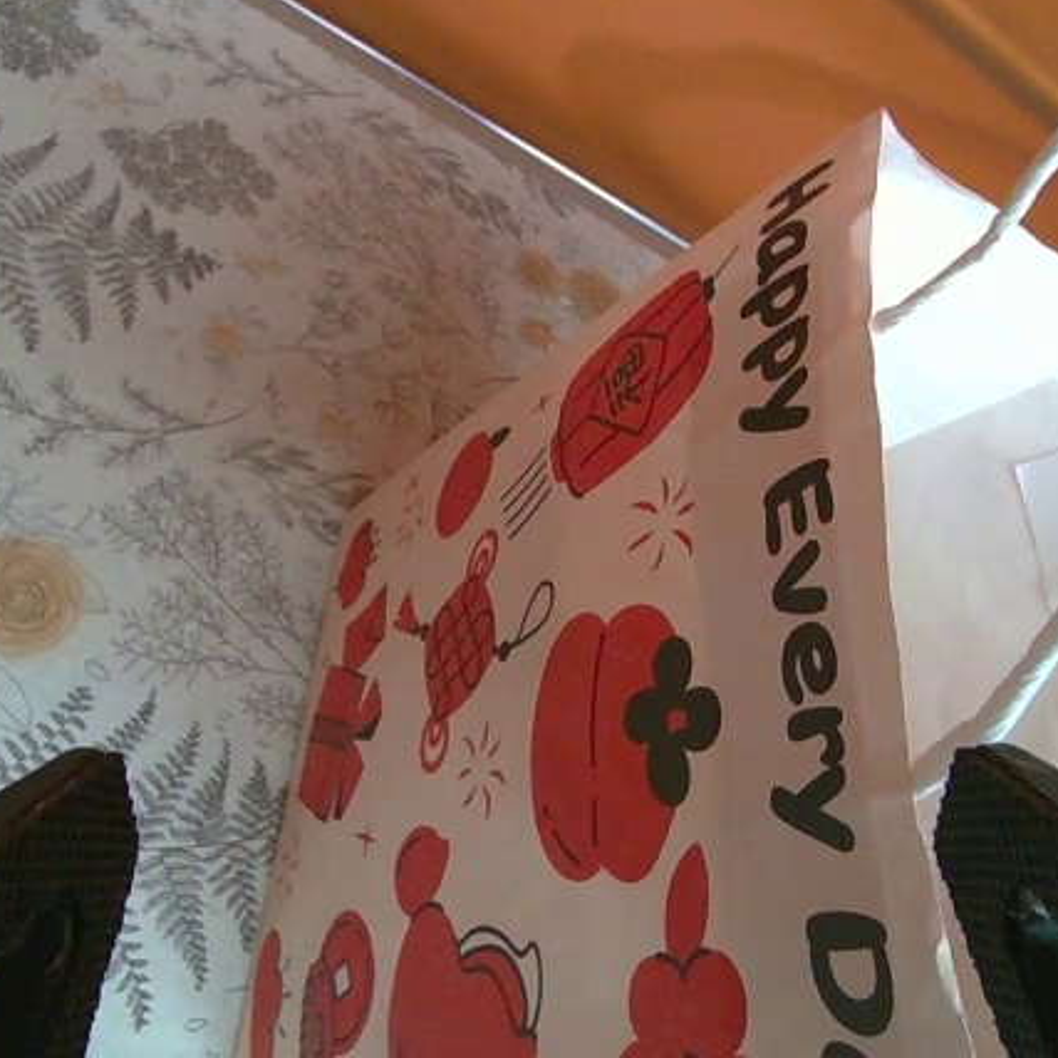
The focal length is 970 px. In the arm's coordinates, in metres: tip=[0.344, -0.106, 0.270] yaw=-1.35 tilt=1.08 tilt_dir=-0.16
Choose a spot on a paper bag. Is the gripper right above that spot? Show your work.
Paper bag: pixel (719, 613)
Going straight down, the gripper lands at: (48, 919)
Offset right in the picture ≈ 0.070 m
Offset up in the picture ≈ 0.045 m
Picture right, in the arm's axes = (cos(yaw), sin(yaw)) = (cos(-1.35), sin(-1.35)) = (0.219, -0.976)
Picture up, in the arm's axes = (-sin(yaw), cos(yaw)) = (0.976, 0.219)
Move = offset right × picture right + offset up × picture up = 0.070 × (0.219, -0.976) + 0.045 × (0.976, 0.219) = (0.059, -0.058) m
Goal = tip + move = (0.344, -0.106) + (0.059, -0.058) = (0.403, -0.164) m
Distance to move = √(0.059² + (-0.058)²) = 0.083 m
Lined up (within 0.02 m)? 0.083 ≥ 0.02, so no
